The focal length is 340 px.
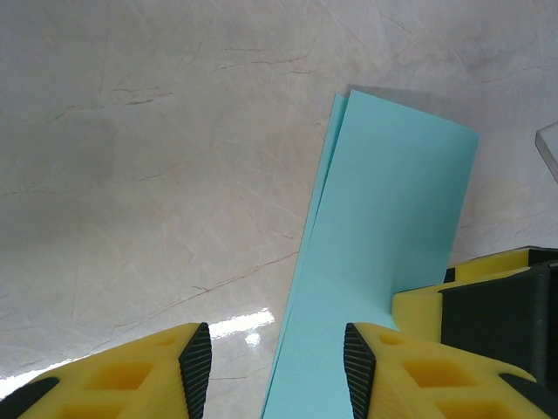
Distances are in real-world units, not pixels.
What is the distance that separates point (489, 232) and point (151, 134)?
0.823ft

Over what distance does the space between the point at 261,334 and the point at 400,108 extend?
5.50 inches

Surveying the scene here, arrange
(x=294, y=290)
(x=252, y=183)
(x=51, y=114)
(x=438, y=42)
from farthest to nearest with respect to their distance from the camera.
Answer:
(x=438, y=42) → (x=294, y=290) → (x=252, y=183) → (x=51, y=114)

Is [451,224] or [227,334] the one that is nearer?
[227,334]

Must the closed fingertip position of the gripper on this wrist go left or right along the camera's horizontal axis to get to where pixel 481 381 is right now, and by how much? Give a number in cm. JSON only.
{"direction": "right", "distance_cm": 3.6}

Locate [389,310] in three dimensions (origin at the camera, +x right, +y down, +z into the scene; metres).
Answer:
(0.067, 0.058, 0.198)

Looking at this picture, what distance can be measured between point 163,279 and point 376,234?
0.376ft

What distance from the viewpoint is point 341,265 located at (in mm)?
183

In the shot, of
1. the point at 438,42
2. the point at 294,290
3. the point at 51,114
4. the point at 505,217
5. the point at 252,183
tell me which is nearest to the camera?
the point at 51,114

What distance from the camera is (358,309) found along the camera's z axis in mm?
192

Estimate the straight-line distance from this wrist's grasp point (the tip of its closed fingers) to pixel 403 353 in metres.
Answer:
0.035

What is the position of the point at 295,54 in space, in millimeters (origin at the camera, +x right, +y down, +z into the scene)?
(9, -69, 151)

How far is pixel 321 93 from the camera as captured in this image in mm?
162

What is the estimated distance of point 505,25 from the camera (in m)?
0.228

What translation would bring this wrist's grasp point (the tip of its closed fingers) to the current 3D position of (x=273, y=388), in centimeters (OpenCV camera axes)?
(-0.1, 5.6, 8.1)

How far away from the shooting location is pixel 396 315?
0.580ft

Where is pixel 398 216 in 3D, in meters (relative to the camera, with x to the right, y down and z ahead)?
(0.070, 0.003, 0.192)

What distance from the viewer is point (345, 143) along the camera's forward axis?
17.3 cm

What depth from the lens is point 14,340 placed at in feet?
0.375

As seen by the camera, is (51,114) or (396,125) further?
(396,125)

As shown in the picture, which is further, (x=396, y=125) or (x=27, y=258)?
(x=396, y=125)

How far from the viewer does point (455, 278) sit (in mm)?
210

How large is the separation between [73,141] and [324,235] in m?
0.117

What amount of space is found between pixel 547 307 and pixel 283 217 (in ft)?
0.349

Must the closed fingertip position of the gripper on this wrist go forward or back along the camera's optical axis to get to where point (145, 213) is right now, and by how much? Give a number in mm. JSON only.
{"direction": "forward", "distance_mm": 37}

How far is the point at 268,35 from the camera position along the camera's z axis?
144 millimetres

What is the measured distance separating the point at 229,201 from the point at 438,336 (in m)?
0.105
